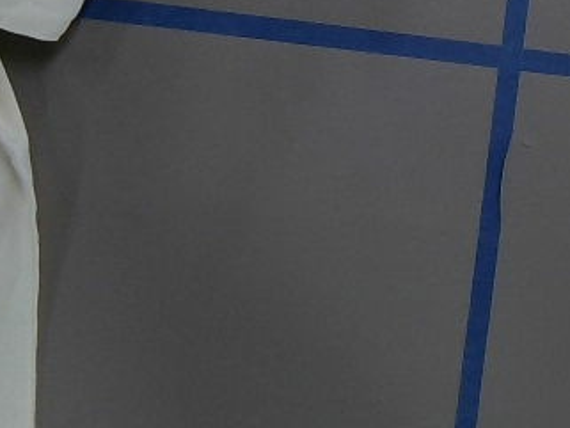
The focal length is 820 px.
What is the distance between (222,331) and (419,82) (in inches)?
5.43

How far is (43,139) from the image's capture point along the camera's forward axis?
0.359 m

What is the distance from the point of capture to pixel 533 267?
1.189 feet

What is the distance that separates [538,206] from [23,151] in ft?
0.723

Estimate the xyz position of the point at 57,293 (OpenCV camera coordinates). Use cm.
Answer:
(-9.5, 3.3, 36.9)

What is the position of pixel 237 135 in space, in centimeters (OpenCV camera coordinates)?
(-2.0, -3.4, 35.8)

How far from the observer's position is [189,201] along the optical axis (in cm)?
36.2

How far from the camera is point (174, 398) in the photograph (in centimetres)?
37.4

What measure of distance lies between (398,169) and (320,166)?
3.4 centimetres

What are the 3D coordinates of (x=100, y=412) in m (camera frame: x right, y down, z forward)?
(-0.077, 0.084, 0.376)

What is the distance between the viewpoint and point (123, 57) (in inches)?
13.93

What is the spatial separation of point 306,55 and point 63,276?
13.9 cm

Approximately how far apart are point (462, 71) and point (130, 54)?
143 millimetres

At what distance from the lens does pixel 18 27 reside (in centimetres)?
33.7

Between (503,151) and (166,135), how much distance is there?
147mm

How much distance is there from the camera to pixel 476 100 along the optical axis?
0.353 m

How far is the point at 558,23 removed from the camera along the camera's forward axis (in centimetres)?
34.7

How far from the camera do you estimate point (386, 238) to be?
1.190 ft
